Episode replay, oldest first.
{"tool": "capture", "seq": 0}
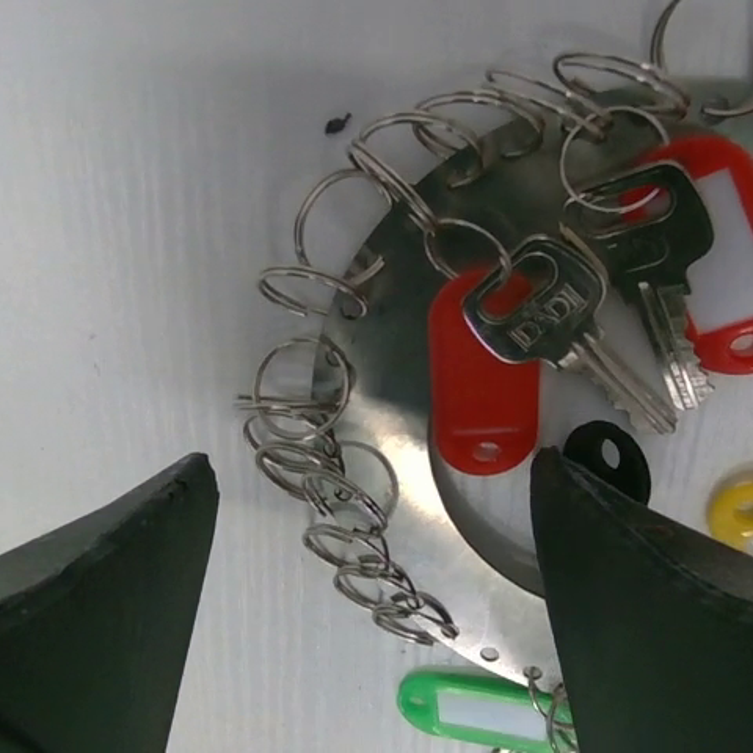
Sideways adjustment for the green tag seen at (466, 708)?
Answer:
Roughly 26 millimeters right.
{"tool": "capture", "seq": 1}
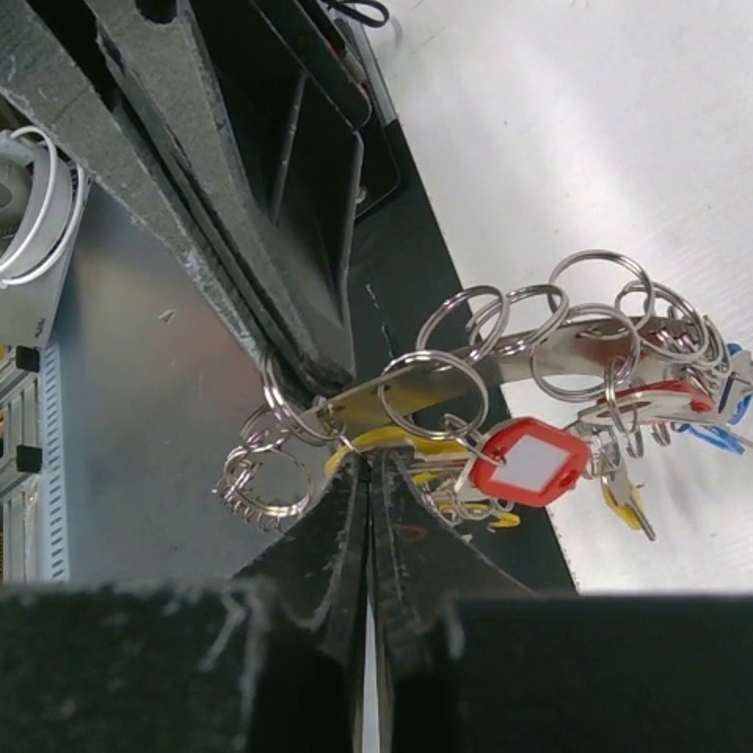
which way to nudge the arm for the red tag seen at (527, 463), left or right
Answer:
Right, judging by the image.
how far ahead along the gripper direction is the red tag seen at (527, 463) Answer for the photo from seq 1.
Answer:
Approximately 8 millimeters.
